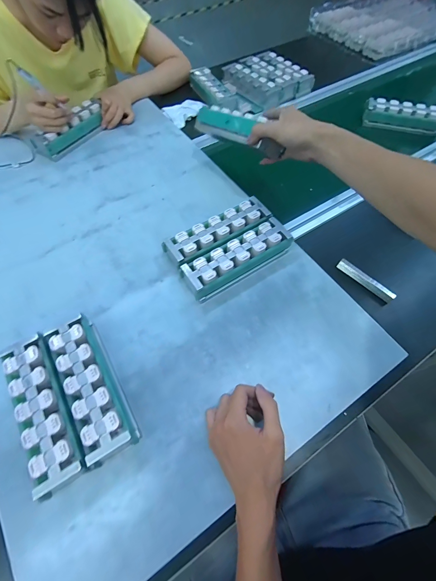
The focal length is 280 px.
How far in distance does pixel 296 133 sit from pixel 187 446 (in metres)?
0.469

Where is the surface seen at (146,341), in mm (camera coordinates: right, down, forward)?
(-110, 79, 427)

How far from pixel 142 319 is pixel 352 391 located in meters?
0.327

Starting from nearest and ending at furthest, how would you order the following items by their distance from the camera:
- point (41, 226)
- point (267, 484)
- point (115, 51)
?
point (267, 484) → point (41, 226) → point (115, 51)

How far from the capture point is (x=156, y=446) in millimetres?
359

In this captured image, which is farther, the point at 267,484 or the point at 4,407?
the point at 4,407

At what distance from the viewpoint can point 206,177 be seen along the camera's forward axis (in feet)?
1.965

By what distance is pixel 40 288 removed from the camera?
1.535 ft

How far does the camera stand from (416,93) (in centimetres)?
115.2

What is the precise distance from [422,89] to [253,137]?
3.910ft

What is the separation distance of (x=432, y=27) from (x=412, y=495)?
5.197ft

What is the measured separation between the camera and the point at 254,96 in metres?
0.807

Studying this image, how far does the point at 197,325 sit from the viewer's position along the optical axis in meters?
0.436

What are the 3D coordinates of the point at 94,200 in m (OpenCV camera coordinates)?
(-0.256, -0.187, 0.578)

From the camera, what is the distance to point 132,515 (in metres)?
0.327

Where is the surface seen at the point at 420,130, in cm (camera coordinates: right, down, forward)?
(54.3, -43.0, 74.5)

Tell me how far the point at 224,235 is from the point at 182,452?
1.079 ft

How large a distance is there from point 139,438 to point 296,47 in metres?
1.445

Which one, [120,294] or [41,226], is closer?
[120,294]

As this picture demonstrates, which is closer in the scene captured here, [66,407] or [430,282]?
[66,407]

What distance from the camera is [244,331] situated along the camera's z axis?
0.432 m

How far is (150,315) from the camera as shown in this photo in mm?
447

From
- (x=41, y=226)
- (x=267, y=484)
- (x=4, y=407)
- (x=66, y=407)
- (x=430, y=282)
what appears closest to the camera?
(x=267, y=484)
